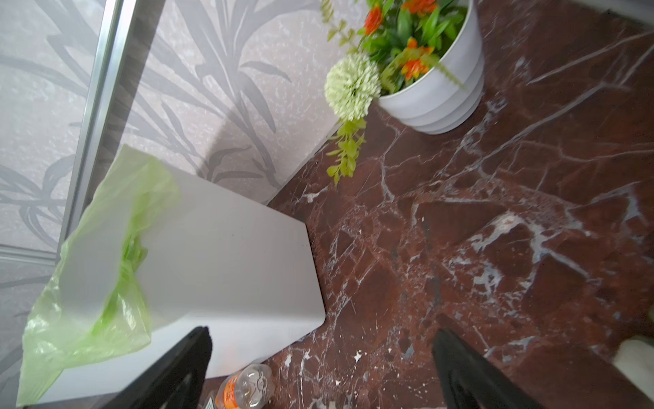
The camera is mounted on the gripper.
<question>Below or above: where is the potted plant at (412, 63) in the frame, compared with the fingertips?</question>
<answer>above</answer>
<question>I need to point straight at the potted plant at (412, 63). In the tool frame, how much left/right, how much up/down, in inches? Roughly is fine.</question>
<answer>right 4 in, up 4 in</answer>
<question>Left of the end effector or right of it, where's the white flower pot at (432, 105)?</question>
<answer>right</answer>
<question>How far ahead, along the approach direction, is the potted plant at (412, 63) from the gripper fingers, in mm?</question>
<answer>203 mm</answer>
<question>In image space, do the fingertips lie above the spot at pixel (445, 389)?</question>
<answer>yes</answer>
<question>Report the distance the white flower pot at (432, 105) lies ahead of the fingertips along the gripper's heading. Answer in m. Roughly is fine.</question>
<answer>0.22 m</answer>
